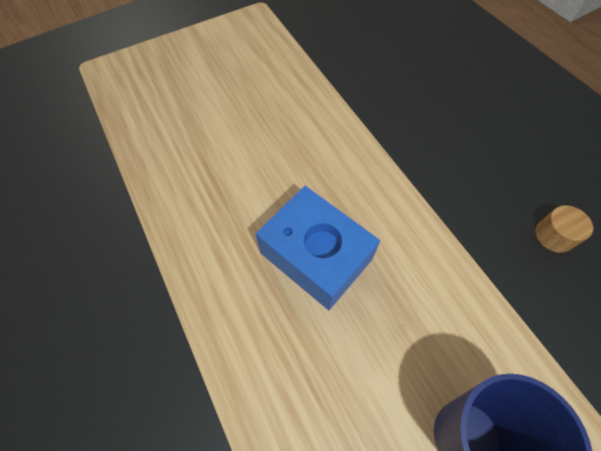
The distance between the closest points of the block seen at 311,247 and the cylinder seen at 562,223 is 15.2 cm.
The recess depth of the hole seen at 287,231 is 0.6 cm.
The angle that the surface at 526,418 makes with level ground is 83°.
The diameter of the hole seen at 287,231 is 0.7 cm.
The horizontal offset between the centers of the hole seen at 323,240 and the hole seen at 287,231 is 2.9 cm.
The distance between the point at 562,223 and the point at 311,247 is 21.4 cm.
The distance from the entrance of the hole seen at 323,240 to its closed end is 1.5 cm.
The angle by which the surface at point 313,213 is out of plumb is 90°.
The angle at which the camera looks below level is 63°.
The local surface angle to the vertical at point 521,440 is 7°.
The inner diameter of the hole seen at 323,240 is 3.0 cm.
